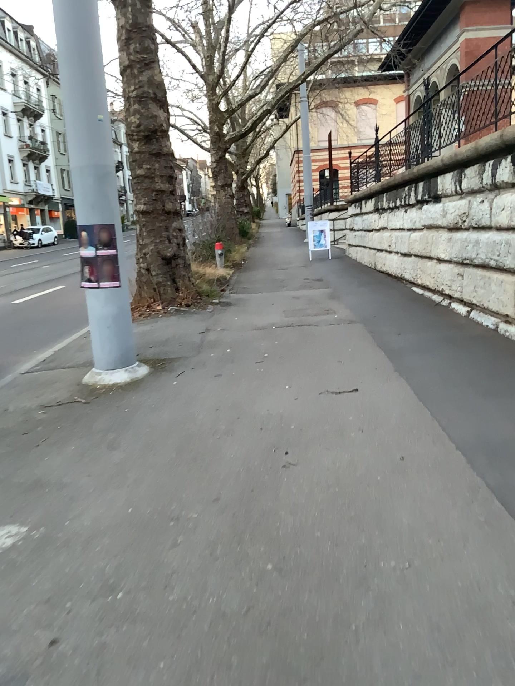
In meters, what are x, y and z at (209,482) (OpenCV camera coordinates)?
(-0.27, 0.85, 3.31)

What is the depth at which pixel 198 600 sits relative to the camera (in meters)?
2.31

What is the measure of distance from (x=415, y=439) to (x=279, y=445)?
0.88 metres

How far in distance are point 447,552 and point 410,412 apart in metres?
1.71

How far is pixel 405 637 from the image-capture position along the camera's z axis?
2.01 m

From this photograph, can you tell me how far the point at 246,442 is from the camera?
383 cm

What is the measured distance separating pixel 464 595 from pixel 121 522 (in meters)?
1.69

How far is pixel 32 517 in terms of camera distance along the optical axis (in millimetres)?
3109

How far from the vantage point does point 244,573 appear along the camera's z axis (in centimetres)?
245

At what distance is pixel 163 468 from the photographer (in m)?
3.54

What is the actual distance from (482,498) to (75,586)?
6.54 feet

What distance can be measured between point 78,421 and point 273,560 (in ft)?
8.27

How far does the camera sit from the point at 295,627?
211 centimetres

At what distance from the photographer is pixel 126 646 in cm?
209

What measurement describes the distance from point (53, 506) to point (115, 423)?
4.04 ft

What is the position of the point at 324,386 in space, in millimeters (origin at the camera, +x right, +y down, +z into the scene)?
(576, 427, 4832)

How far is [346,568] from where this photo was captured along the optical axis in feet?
7.95

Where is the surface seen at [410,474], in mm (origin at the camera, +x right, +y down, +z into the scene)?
(863, 779, 3203)
